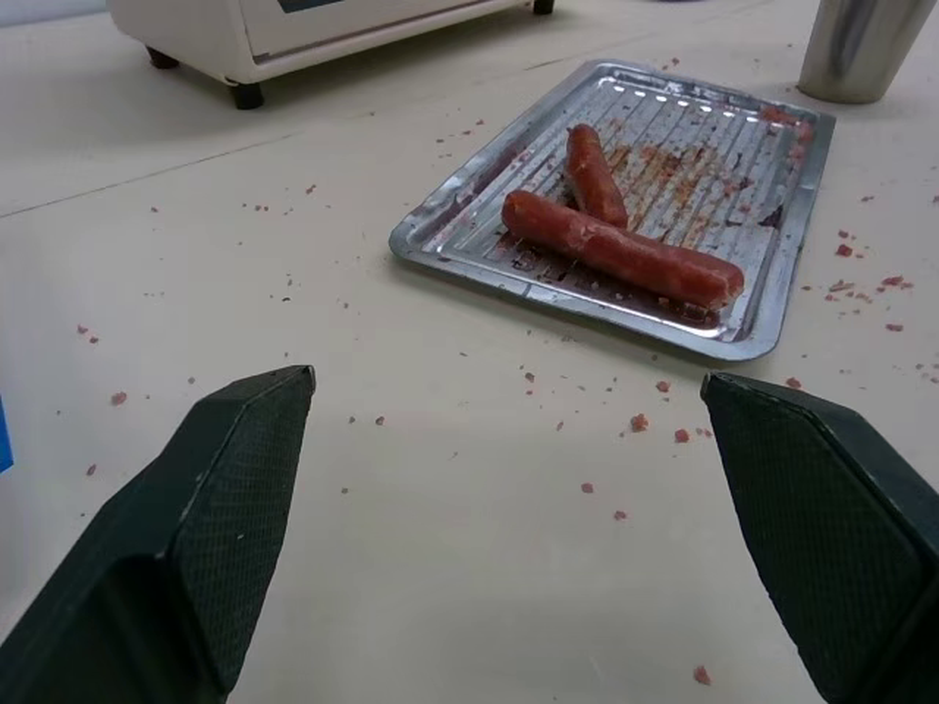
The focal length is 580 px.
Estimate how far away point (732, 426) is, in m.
0.094
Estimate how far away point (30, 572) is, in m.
0.137
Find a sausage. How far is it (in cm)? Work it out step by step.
Location: (702, 279)
Endpoints: (502, 212), (739, 294)
Span in the image = sqrt((739 - 502)**2 + (294 - 212)**2) = 251 px
Real span ~ 9.0 cm
Depth = focal length * real span / span in the image = 580 * 9.0 / 251 = 20.8 cm
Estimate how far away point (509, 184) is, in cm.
26.6
